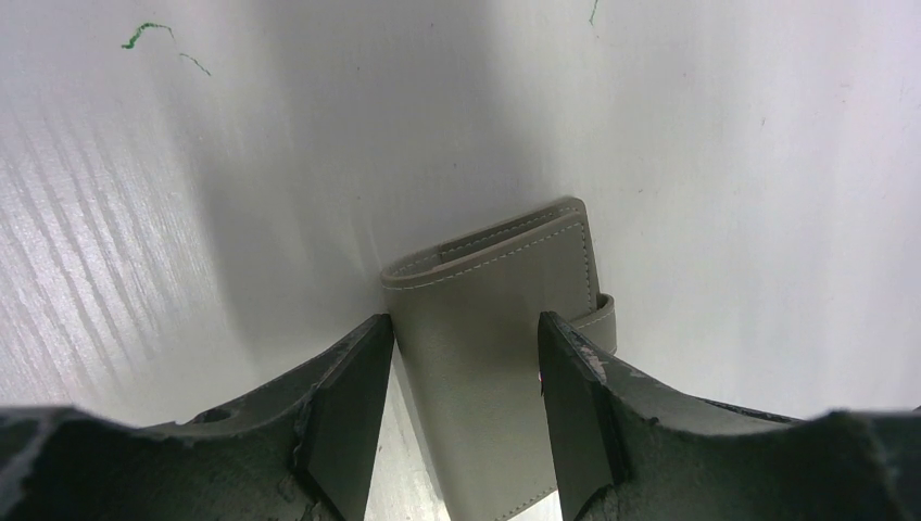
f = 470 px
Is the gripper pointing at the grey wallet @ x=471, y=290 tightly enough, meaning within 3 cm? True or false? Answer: True.
